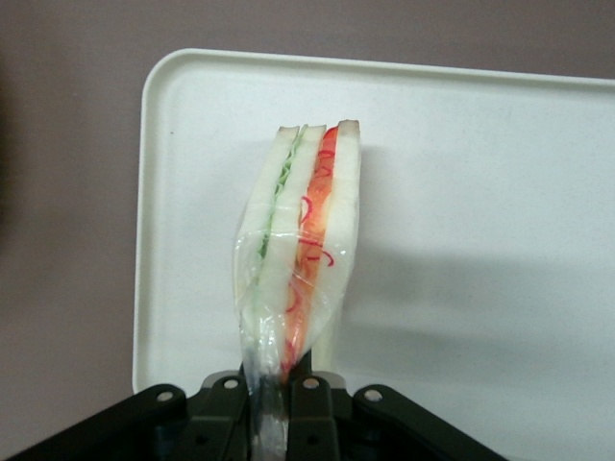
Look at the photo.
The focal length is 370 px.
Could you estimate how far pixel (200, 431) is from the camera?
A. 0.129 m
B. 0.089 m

B

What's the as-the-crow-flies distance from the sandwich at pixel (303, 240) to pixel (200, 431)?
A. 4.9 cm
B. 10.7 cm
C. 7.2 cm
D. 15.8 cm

C

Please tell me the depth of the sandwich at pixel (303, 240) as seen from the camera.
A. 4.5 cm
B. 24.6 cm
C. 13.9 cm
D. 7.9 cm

C

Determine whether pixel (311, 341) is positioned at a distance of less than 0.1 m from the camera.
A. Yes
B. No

B

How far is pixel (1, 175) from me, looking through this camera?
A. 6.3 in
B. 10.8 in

B

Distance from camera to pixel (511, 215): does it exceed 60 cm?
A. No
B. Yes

A

